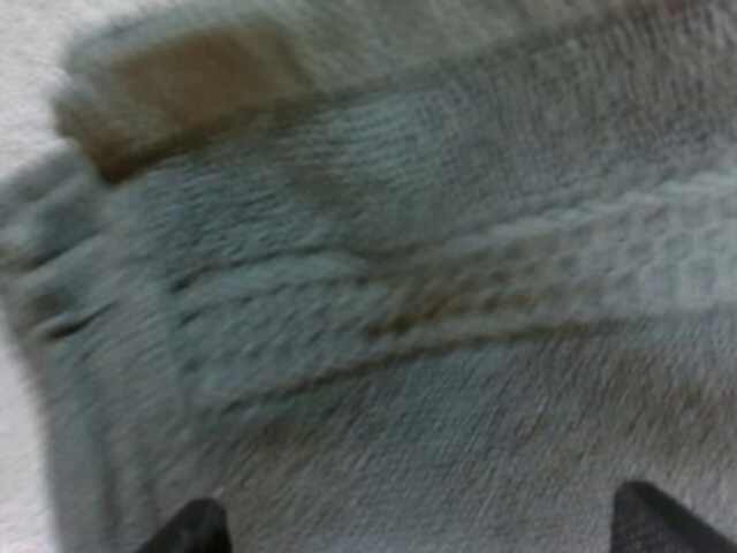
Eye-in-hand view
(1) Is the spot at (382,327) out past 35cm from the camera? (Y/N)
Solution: N
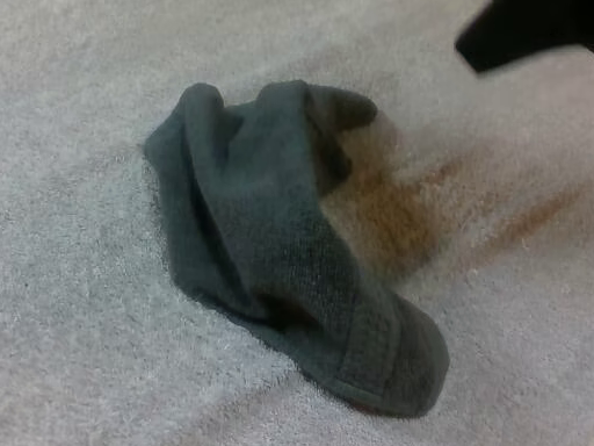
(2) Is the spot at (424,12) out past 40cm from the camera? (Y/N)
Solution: Y
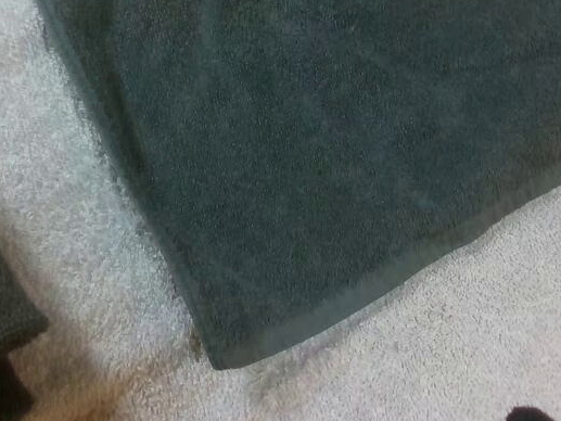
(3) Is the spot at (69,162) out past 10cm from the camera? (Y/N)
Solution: Y
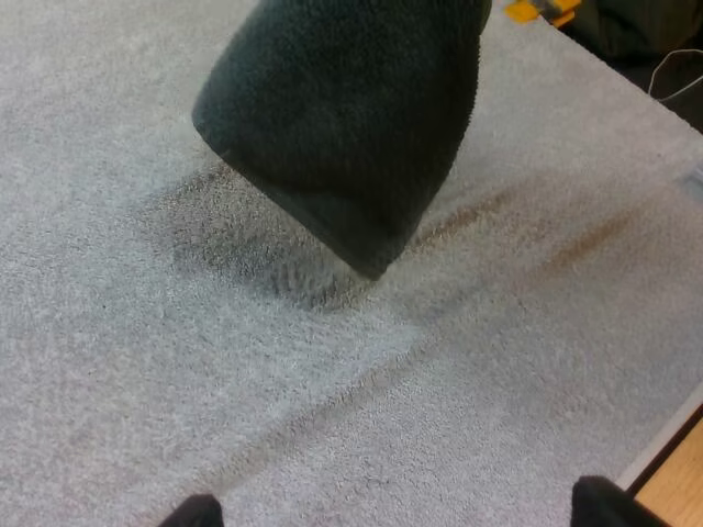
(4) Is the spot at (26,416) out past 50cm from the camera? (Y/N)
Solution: N
